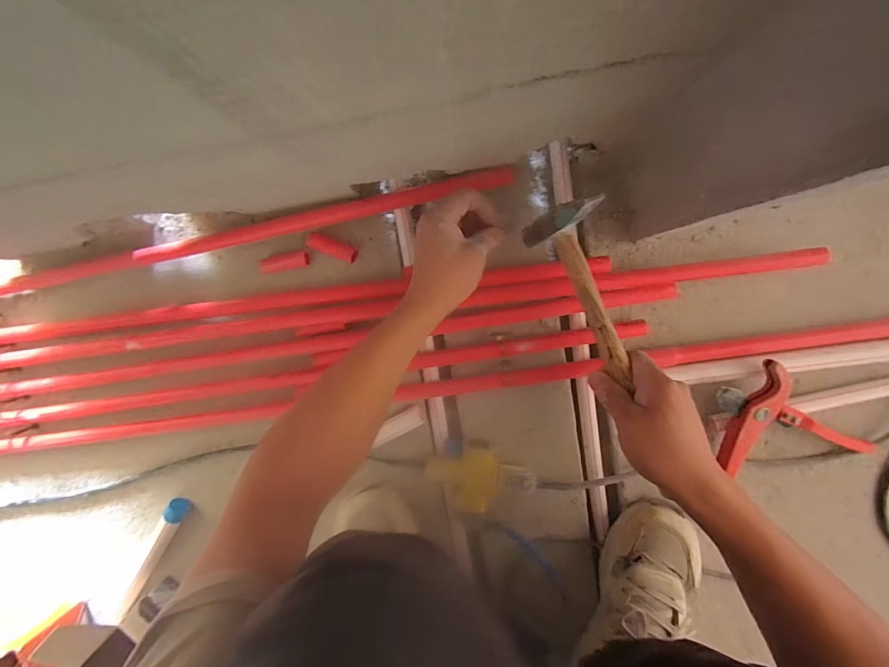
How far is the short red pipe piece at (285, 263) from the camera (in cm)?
48.2
